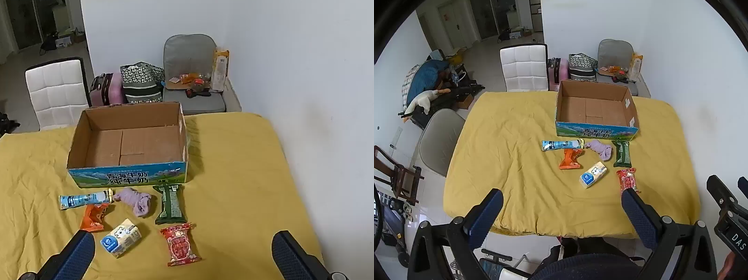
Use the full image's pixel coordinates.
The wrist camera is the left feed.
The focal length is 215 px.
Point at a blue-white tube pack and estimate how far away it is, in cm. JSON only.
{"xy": [83, 201], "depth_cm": 55.4}
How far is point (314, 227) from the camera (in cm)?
51.0
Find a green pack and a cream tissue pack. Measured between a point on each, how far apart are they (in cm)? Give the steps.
Green pack: at (170, 209), depth ≈ 53.7 cm
Cream tissue pack: at (123, 238), depth ≈ 46.4 cm
Gap in the image plane ≈ 12.3 cm
Depth gap = 53.7 - 46.4 = 7.3 cm
Total distance = √(gap in the image plane² + depth gap²) = √(12.3² + 7.3²) = 14.3 cm
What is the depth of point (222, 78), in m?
1.302
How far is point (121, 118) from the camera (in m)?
0.693
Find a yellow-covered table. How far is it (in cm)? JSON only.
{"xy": [236, 196], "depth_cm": 58.2}
